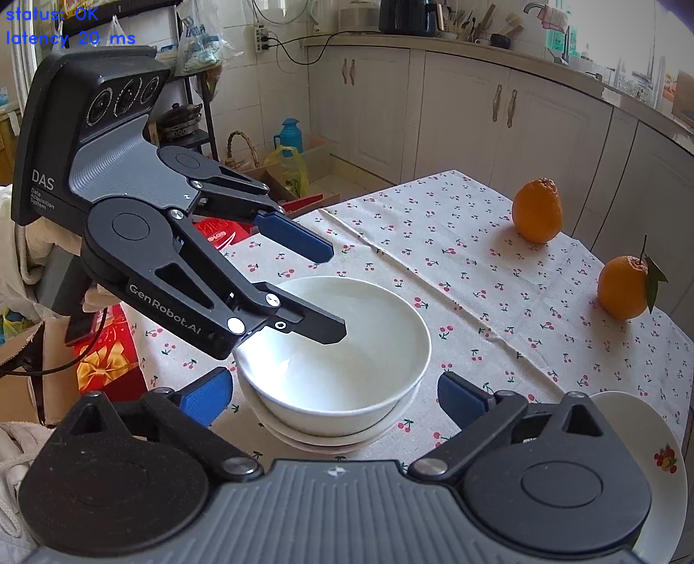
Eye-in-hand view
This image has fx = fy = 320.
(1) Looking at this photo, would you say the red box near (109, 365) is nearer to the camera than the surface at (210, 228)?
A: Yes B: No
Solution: A
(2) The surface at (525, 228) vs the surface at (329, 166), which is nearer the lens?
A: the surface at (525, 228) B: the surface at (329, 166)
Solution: A
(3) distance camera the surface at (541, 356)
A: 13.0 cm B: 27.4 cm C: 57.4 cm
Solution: B
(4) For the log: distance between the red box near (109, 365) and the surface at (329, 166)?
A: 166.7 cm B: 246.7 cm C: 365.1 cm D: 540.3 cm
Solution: A
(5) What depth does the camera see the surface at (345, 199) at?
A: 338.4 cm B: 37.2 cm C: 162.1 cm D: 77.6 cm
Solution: C
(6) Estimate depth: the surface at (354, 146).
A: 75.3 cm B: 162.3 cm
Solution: B
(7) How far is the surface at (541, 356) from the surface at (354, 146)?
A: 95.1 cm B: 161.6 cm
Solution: B
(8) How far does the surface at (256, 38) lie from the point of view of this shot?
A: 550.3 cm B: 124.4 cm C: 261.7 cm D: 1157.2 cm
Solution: B
